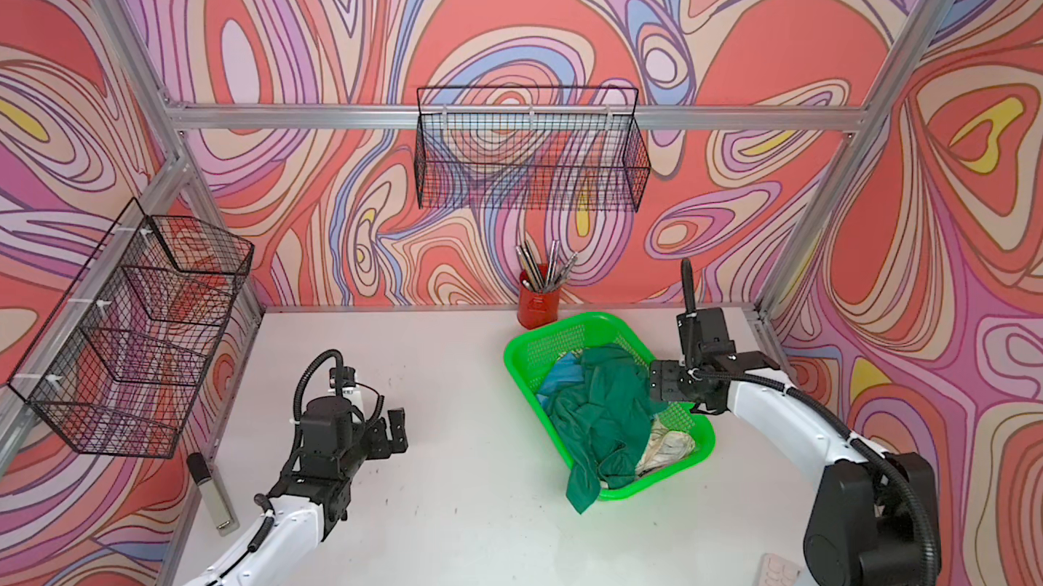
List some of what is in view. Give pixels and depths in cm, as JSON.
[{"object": "metal utensils in cup", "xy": [542, 278], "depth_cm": 118.1}]
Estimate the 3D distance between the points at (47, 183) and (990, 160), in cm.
123.8
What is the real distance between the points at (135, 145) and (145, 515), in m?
0.602
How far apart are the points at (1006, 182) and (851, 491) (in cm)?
53.0
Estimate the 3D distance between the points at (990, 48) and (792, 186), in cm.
35.0
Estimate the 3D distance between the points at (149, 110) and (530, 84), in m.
0.638
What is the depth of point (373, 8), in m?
0.828
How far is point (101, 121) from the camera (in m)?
0.789
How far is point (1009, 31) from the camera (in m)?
0.696
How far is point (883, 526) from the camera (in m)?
0.497
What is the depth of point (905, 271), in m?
0.857
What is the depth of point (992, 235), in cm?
71.3
